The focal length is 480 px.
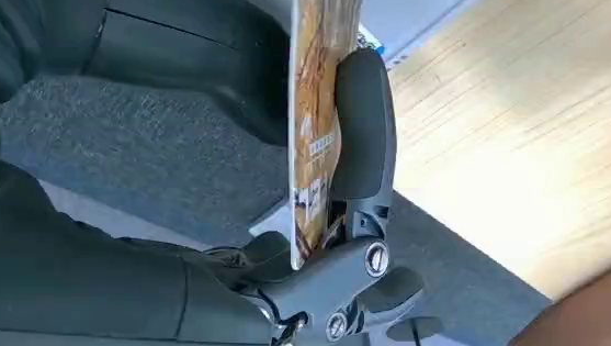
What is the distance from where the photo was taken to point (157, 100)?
116.7 cm

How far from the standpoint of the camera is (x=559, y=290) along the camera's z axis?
0.36 metres

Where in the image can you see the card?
(330, 54)

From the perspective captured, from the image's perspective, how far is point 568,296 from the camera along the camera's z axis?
37.2 centimetres

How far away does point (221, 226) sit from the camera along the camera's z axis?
1544 mm
